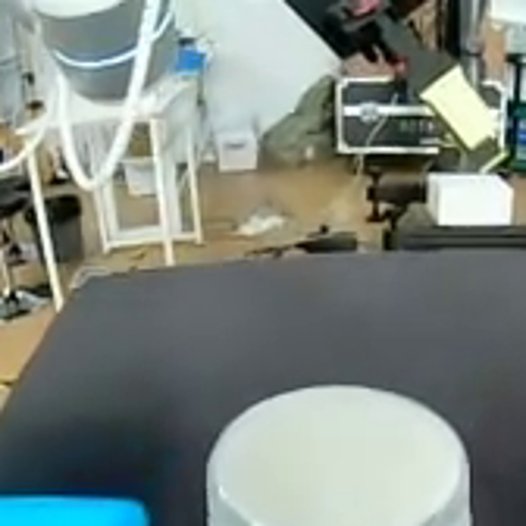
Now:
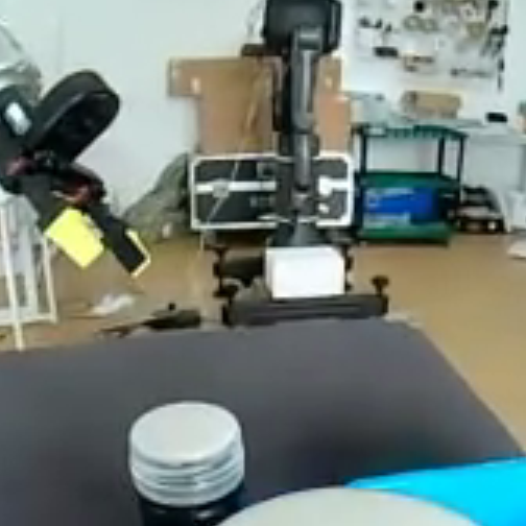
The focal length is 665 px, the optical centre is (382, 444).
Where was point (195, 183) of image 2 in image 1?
[342, 105]
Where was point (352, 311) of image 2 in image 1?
[519, 242]
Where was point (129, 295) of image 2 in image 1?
[278, 217]
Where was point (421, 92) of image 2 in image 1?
out of view
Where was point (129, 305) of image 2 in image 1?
[278, 226]
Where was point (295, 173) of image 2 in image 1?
hidden
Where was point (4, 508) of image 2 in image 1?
hidden
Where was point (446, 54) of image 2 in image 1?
out of view
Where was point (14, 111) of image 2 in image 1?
out of view
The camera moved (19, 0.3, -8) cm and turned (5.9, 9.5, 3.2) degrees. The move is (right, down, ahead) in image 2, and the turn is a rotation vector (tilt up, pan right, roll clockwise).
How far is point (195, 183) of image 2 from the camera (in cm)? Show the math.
In image 1: (342, 105)
Lens distortion: too large to triangulate
Depth ≈ 344.4 cm
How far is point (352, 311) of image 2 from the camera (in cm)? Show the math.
In image 1: (519, 242)
Lens distortion: too large to triangulate
Depth ≈ 262.1 cm
